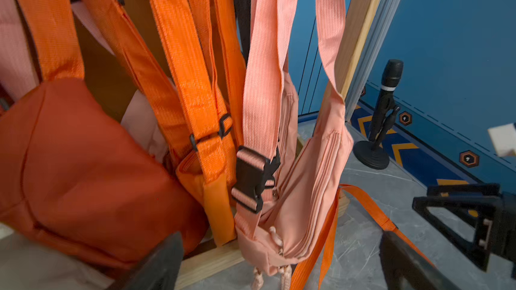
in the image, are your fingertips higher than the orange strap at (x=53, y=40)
No.
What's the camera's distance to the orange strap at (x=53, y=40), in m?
0.161 m.
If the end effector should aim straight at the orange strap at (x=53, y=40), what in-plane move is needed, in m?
Left: 0.183 m / up: 0.074 m.
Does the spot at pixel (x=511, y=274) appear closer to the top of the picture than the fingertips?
No.
